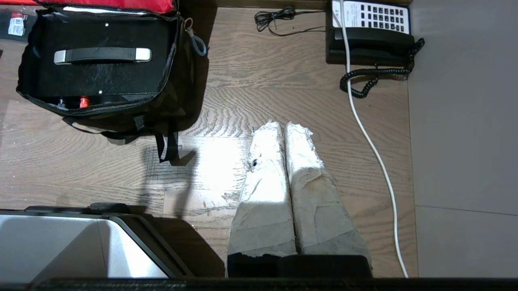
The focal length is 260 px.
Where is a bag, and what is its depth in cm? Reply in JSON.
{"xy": [124, 67], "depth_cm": 51.8}
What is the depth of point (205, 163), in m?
0.634
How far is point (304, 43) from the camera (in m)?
0.686
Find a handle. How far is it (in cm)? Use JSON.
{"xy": [92, 55], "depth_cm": 50.8}
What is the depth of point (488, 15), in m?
0.425
